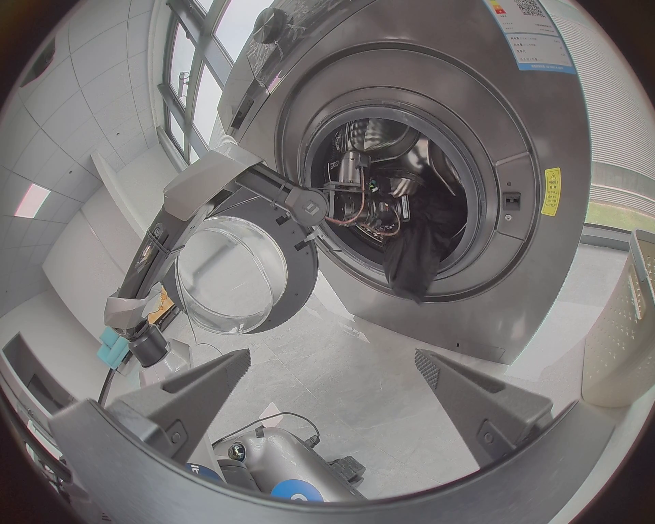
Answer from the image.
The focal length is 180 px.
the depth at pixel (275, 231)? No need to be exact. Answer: 39 centimetres.
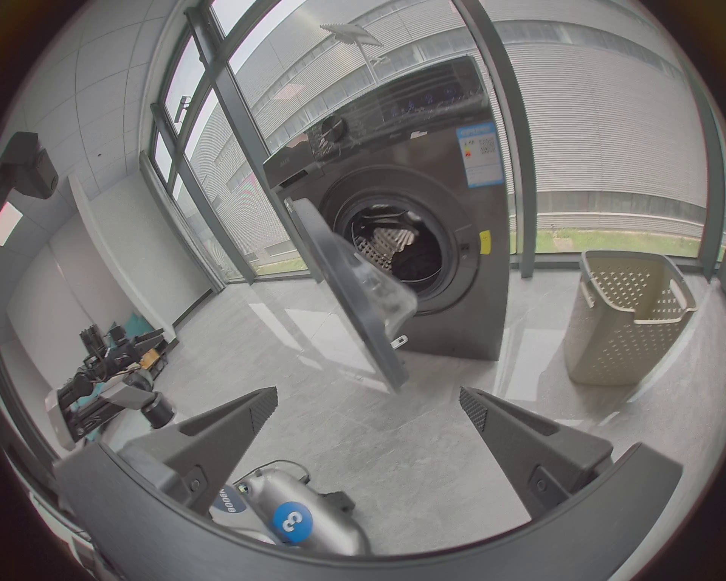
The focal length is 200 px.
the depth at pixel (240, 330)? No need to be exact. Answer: 155 centimetres.
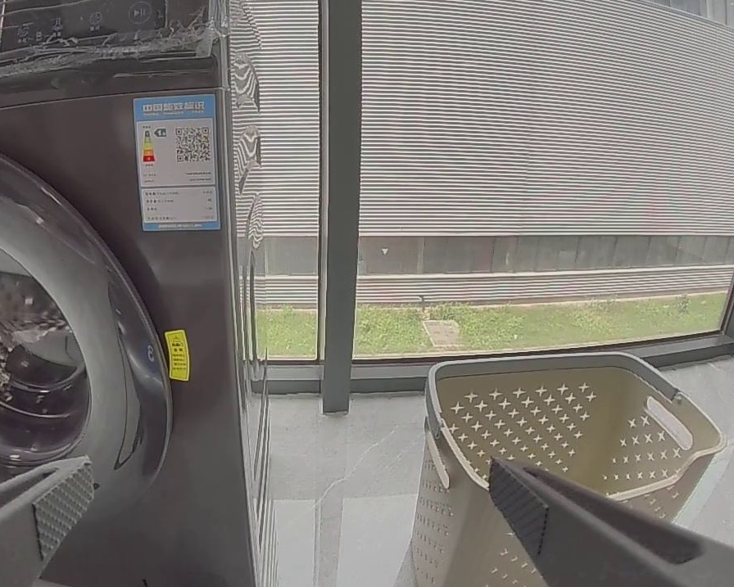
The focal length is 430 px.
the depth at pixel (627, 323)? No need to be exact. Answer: 130 centimetres.
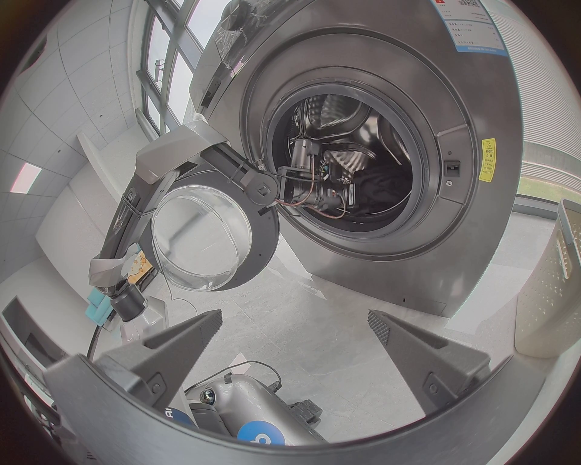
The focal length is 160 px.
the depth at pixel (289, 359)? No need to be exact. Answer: 47 centimetres.
